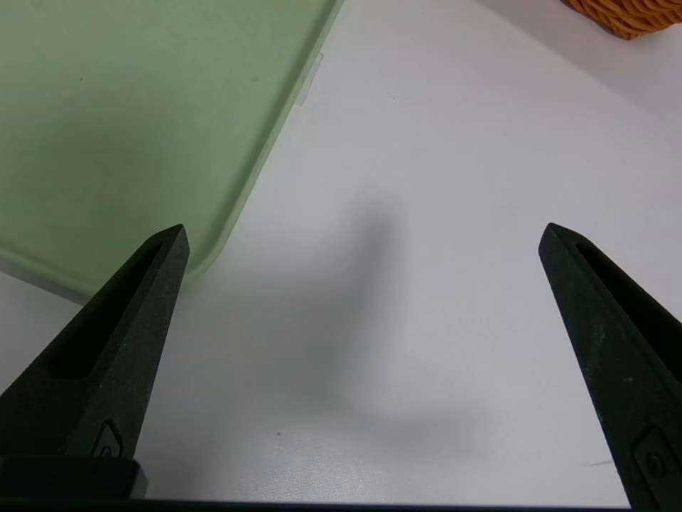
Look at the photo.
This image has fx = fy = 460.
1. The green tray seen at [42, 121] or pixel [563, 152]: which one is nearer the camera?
green tray seen at [42, 121]
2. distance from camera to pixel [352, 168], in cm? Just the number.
20.3
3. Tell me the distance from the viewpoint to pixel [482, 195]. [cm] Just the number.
22.5
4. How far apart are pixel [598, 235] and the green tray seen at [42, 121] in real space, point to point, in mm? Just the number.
259
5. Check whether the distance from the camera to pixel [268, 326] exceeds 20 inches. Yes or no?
No.
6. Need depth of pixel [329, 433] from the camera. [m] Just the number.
0.172
